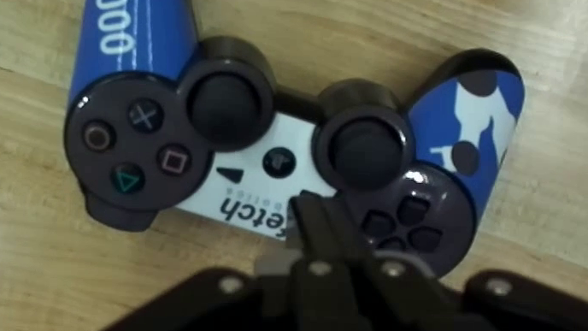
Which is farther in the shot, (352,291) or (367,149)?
(367,149)

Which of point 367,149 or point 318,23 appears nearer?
point 367,149

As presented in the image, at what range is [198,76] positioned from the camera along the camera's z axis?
0.617 feet

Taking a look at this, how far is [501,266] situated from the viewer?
0.27 meters

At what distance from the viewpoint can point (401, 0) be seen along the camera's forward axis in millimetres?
236

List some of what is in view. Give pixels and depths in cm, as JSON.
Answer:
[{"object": "controller", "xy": [288, 135], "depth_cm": 20.1}]

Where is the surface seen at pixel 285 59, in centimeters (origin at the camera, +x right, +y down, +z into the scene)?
(-0.4, -4.0, 23.7)

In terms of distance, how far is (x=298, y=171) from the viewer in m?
0.20

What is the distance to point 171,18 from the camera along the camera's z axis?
19.6cm

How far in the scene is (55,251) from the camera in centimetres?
24.9

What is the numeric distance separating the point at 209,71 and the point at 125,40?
0.096 feet

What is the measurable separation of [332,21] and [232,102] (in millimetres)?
64

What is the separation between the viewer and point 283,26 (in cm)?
23.4

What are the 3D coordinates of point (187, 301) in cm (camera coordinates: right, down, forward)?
(-1.9, 2.4, 11.0)

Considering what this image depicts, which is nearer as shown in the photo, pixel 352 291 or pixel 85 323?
pixel 352 291

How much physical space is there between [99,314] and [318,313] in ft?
0.59

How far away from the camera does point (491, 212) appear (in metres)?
0.26

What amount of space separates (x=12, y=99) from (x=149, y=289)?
0.10 meters
